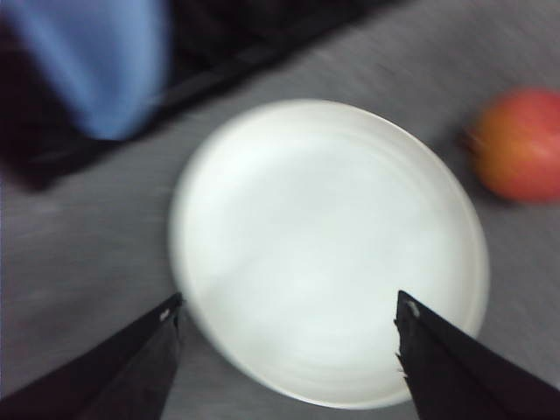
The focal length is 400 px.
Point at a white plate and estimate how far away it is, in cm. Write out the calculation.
Pixel: (313, 210)
Endpoints: (221, 351), (431, 151)
Size in the image = √((431 − 221)² + (351 − 151)²) = 290 px
Actual size ≈ 20.8 cm
Depth = focal length × actual size / size in the image = 400 × 20.8 / 290 = 28.7 cm
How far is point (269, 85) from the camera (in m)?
0.33
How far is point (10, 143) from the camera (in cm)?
25.6
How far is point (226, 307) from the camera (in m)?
0.26
